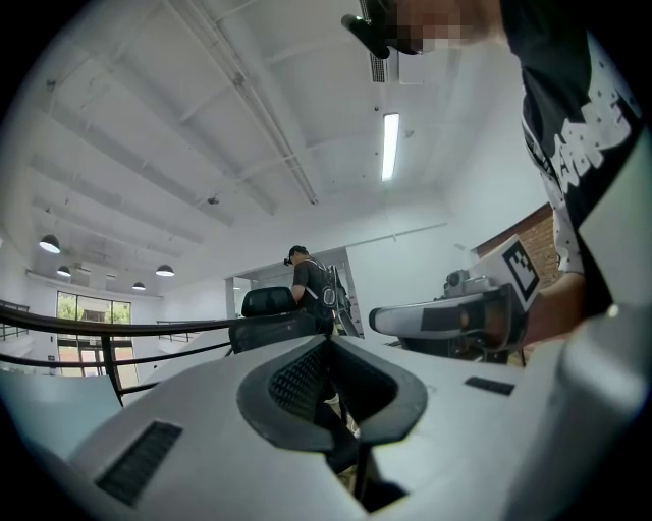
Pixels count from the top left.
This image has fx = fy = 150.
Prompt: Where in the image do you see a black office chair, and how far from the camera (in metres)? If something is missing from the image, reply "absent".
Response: (267, 301), 0.96 meters

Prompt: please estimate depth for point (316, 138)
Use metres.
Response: 2.15 meters

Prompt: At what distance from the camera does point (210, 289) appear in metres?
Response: 4.07 meters

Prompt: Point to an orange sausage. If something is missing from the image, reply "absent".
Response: absent

